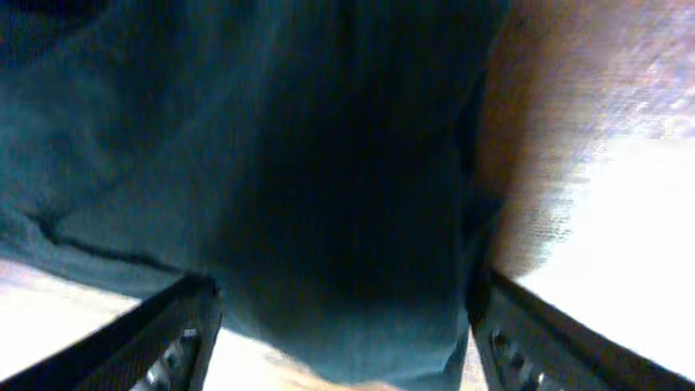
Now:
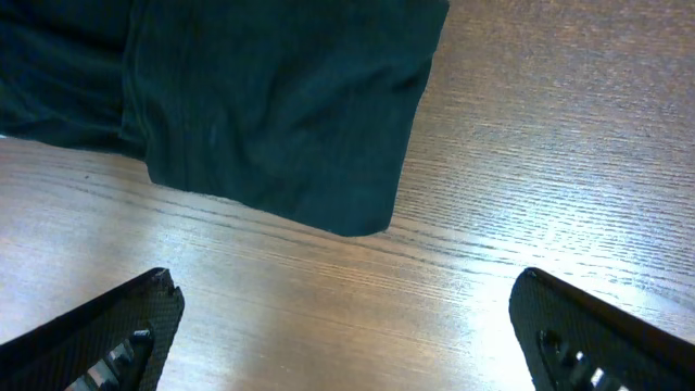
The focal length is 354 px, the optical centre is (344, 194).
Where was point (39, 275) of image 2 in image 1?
out of view
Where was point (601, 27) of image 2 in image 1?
out of view
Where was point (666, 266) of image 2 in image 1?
out of view
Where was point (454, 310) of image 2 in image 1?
out of view
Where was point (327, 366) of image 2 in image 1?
out of view
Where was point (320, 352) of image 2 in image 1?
out of view
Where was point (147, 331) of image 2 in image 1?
on the gripper
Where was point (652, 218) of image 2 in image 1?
out of view
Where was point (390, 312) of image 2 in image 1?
out of view
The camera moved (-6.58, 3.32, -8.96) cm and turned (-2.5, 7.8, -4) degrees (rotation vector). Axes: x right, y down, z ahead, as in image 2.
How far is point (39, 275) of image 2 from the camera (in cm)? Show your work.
Match in image 1: out of view, so can't triangulate
Depth by eye ≈ 33.4 cm
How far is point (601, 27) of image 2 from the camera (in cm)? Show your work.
Match in image 1: out of view, so can't triangulate
Depth by eye ≈ 15.4 cm
